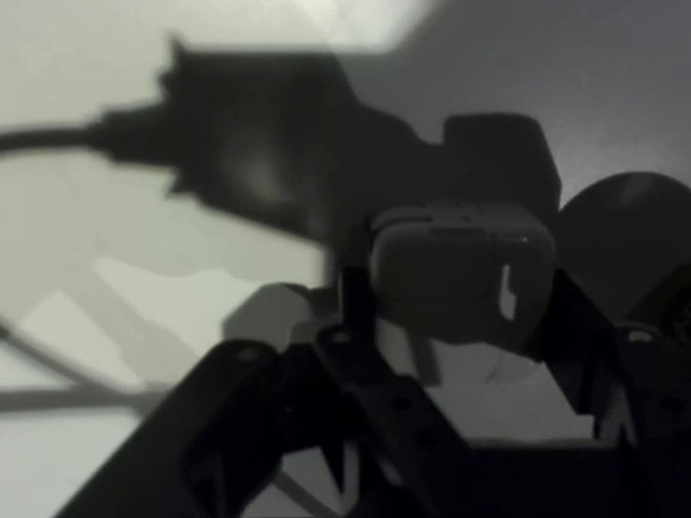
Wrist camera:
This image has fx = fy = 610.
[request] Determine the physical width of the small white container. [centimetres] Tell me briefly.
[reply] The small white container is roughly 4.5 centimetres across.
